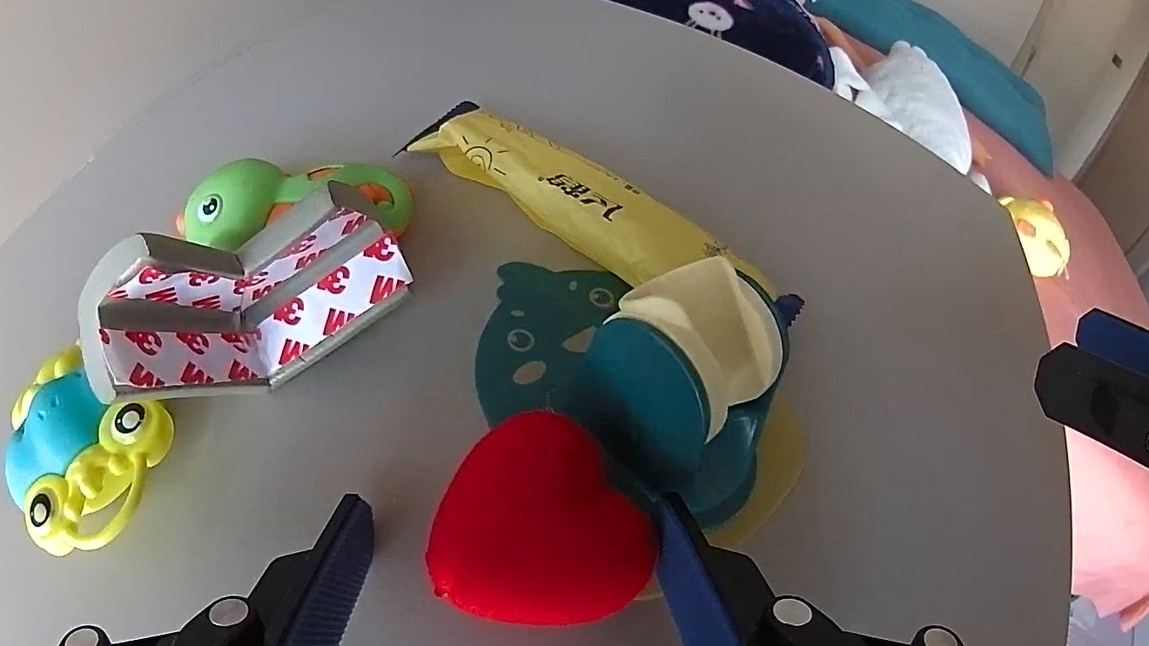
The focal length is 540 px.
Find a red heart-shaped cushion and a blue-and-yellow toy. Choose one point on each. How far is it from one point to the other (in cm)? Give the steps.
Red heart-shaped cushion: pixel (534, 539), depth ≈ 10.2 cm
Blue-and-yellow toy: pixel (74, 453), depth ≈ 9.6 cm
Difference in the image plane ≈ 10.9 cm
Depth difference = 10.2 − 9.6 = 0.6 cm
Total distance = √(difference in the image plane² + depth difference²) = √(10.9² + 0.6²) = 10.9 cm
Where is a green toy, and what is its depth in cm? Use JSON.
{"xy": [229, 209], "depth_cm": 13.7}
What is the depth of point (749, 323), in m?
0.109
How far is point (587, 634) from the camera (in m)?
0.115
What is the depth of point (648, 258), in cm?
14.7
